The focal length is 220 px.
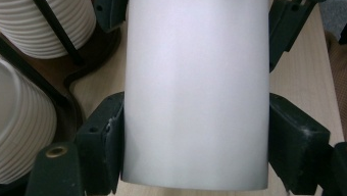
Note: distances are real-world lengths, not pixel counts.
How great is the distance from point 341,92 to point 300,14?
0.631 feet

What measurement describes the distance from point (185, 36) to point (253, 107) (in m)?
0.03

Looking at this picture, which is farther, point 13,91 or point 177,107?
point 13,91

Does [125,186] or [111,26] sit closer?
[111,26]

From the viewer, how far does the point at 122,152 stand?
0.08 meters

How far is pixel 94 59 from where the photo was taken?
0.19m

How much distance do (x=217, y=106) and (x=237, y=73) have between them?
13 mm

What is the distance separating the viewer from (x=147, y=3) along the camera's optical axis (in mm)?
75

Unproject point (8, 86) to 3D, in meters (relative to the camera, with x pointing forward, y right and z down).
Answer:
(0.121, -0.091, -0.006)

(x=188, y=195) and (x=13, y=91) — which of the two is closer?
(x=13, y=91)

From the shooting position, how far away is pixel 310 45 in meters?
0.20

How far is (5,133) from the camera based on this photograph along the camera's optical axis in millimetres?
118

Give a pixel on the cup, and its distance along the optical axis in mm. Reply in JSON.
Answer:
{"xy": [195, 78], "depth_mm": 69}

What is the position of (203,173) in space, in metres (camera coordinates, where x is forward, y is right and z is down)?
(0.066, 0.009, 0.023)

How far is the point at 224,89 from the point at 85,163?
0.05 m

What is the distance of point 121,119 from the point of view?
0.08 metres

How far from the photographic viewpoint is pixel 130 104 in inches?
3.04

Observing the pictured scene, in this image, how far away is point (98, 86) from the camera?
0.19m
